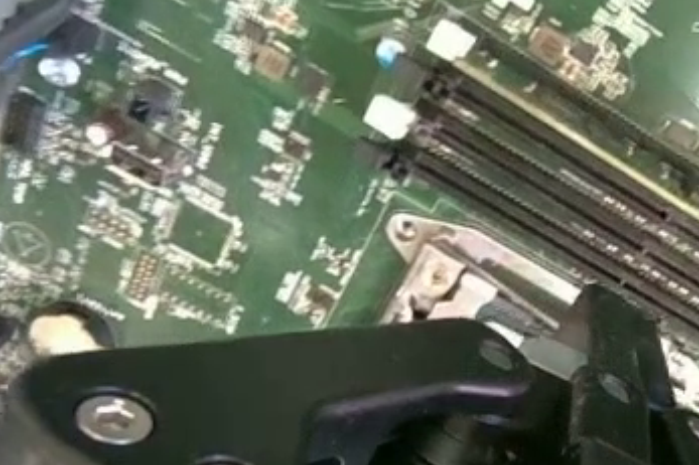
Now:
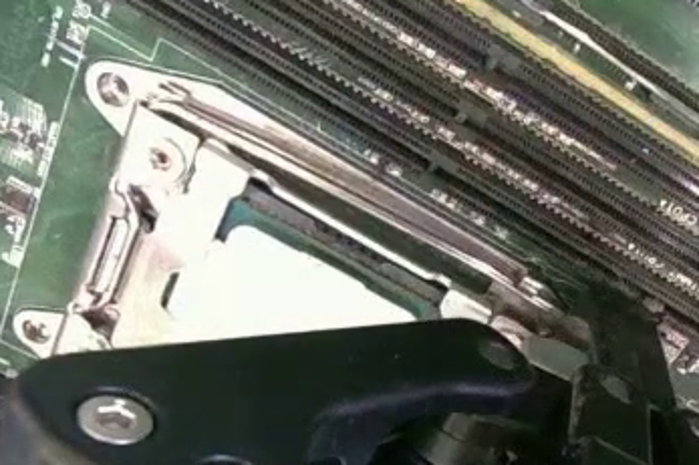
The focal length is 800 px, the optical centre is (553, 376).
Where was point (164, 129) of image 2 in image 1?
[439, 258]
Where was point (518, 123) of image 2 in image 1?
[678, 252]
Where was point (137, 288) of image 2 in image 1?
hidden
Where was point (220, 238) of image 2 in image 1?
hidden
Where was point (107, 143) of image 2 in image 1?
[392, 264]
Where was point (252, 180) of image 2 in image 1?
[498, 292]
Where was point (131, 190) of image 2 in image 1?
[410, 296]
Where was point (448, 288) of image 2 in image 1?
hidden
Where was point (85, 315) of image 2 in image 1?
hidden
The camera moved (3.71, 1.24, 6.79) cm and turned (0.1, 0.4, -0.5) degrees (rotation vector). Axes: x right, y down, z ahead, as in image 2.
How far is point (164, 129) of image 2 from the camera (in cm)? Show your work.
Match in image 1: (439, 258)
Lens distortion: small
Corrected for the turn = (439, 258) rotated by (-0.1, -0.4, 0.5) degrees = (434, 258)
Shift in x = 434 - 164 = 270 px
Pixels from centre = 434 - 553 = -119 px
Depth = (focal length * move right - pixels from centre * move ahead) / shift = (800 * 3.71 - (-119) * 6.79) / 270 = (2968 - (-808.01)) / 270 = 3776.01 / 270 = 14.0 cm
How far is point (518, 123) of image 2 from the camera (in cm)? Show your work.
Match in image 1: (678, 252)
Lens distortion: small
Corrected for the turn = (678, 252) rotated by (-0.1, -0.4, 0.5) degrees = (673, 255)
Shift in x = 673 - 518 = 155 px
Pixels from centre = 673 - 553 = 120 px
Depth = (focal length * move right - pixels from centre * move ahead) / shift = (800 * 3.71 - 120 * 6.79) / 155 = (2968 - 814.8) / 155 = 2153.2 / 155 = 13.9 cm
